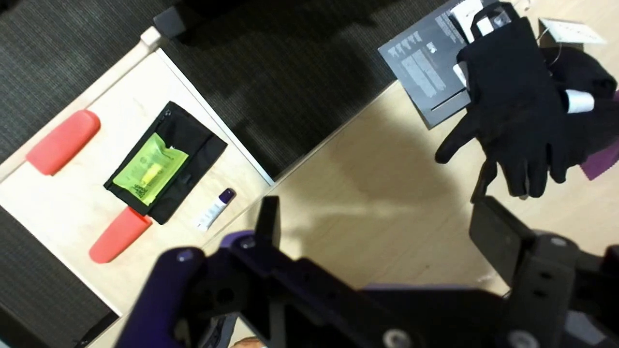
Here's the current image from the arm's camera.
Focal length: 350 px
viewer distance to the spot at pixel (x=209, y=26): 116 cm
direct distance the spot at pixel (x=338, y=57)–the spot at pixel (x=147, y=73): 80 cm
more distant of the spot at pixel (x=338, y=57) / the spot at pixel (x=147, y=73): the spot at pixel (x=338, y=57)
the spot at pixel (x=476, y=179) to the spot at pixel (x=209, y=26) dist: 100 cm
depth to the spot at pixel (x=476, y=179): 50 cm
